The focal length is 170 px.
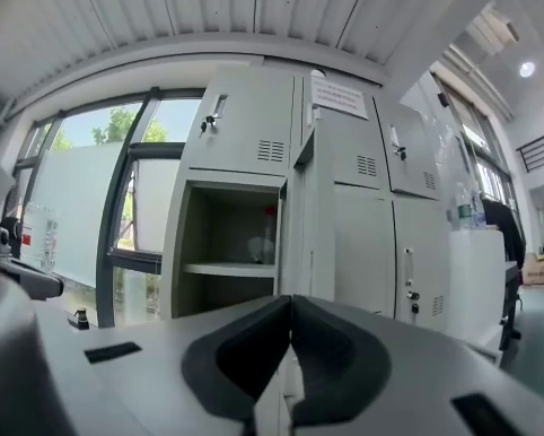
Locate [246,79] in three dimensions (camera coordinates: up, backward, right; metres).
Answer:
(0.466, -0.482, -0.097)

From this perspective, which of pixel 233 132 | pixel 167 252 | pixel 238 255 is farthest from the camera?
pixel 238 255

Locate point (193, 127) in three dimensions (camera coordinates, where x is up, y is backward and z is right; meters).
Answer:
(0.258, -0.439, -0.230)

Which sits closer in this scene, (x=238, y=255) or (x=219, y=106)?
(x=219, y=106)

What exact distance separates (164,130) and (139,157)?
1.073ft

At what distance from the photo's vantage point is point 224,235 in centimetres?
68.7

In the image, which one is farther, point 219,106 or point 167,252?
point 219,106

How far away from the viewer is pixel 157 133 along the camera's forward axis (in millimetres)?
1276

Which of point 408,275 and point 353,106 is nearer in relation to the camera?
point 408,275

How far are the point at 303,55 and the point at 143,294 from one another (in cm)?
221.7

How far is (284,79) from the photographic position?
49.2 centimetres

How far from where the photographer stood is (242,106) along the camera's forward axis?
45.8cm

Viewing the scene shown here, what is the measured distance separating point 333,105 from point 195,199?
1.719 ft

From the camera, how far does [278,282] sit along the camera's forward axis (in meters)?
0.37

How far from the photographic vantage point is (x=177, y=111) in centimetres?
132.4

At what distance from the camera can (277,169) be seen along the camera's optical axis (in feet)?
1.41

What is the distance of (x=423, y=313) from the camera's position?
37.1 centimetres

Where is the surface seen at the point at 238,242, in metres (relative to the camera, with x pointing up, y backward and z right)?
(-0.098, -0.688, -0.135)

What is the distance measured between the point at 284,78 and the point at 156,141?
130.0 cm

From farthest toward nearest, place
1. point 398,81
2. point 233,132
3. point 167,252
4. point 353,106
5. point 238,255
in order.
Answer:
point 398,81 > point 238,255 > point 353,106 > point 233,132 > point 167,252

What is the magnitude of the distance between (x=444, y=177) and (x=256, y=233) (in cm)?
90.0

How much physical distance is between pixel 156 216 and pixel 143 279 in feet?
1.59

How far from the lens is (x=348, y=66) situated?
3.401 feet
